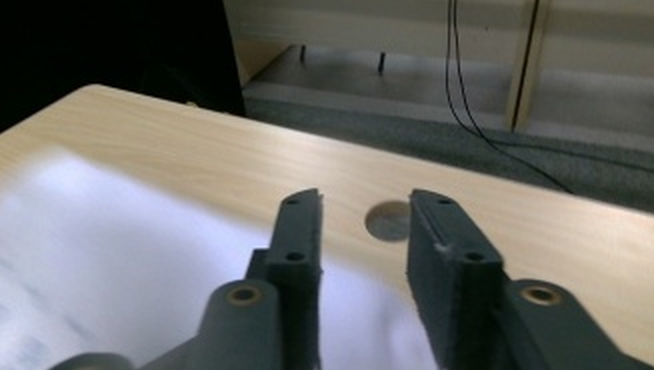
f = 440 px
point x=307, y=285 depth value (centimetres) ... 8
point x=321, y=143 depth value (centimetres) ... 47
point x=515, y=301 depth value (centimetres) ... 7
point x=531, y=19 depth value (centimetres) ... 125
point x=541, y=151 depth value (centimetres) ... 142
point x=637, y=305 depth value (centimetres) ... 28
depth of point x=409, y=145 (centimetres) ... 155
